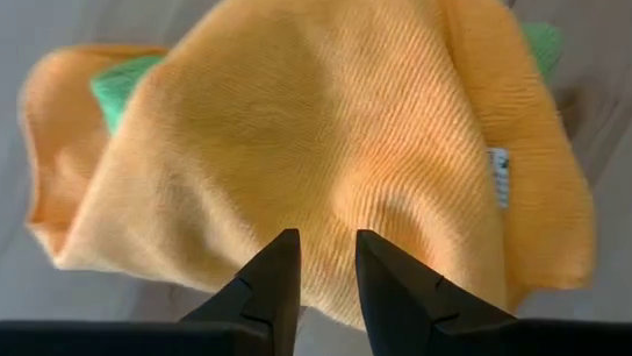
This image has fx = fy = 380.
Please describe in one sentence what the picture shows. The picture shows a crumpled orange cloth lying on a grey surface, with bits of green material showing from beneath it and a black gripper in the foreground.
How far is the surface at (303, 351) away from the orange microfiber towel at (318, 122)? about 12.7 centimetres
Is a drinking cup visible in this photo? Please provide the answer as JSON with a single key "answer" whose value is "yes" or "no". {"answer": "no"}
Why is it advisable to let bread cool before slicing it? Cooling allows the crumb to set, so the bread slices cleanly without becoming gummy.
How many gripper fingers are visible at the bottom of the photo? There are two gripper fingers visible.
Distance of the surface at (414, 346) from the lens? about 6.6 centimetres
